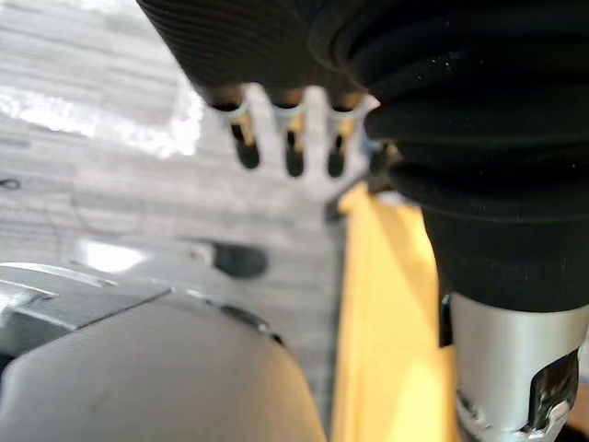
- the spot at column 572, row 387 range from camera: 63 millimeters
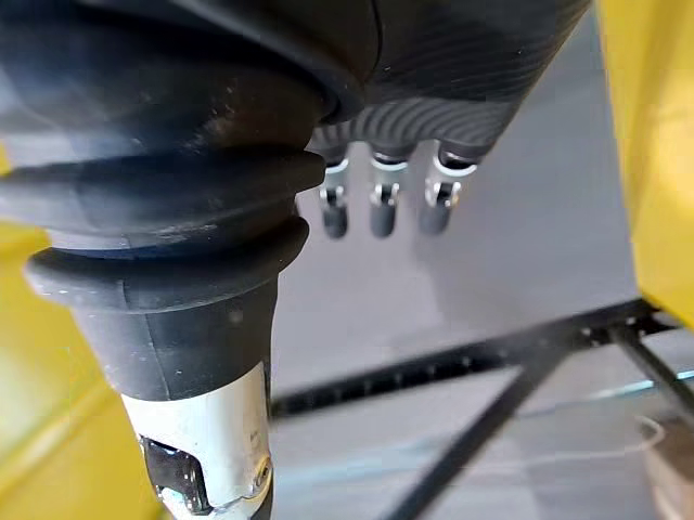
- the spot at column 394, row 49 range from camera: 67 millimeters
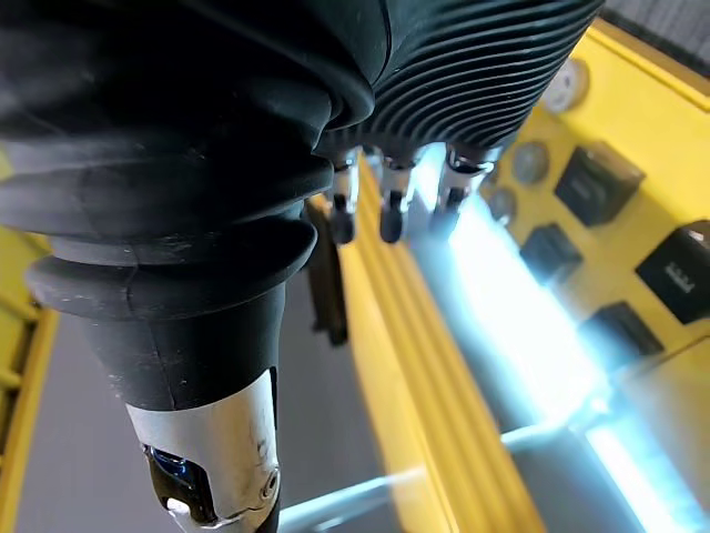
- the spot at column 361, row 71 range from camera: 67 millimeters
